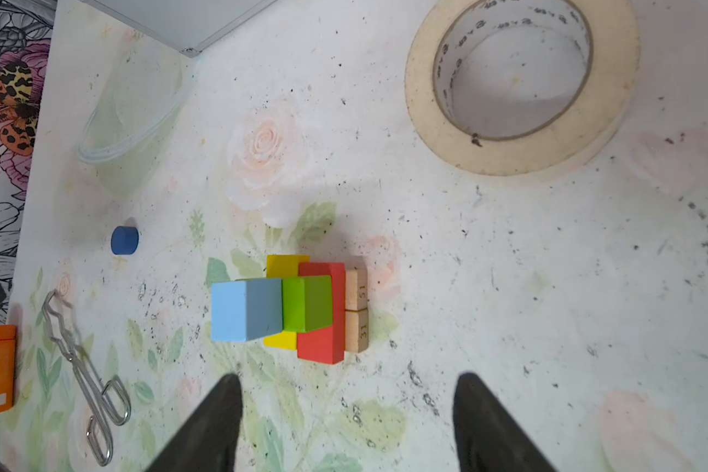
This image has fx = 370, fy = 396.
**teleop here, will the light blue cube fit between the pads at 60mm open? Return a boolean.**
true

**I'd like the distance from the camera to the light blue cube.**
200mm

